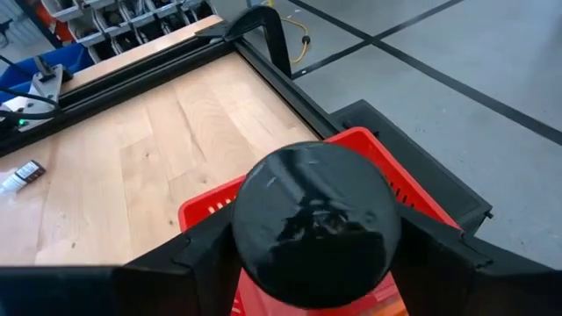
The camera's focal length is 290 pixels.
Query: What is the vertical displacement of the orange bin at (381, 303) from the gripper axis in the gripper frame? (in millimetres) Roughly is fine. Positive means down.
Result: 59
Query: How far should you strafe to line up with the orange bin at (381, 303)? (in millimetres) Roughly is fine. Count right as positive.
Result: 38
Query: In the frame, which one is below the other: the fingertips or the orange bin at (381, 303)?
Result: the orange bin at (381, 303)
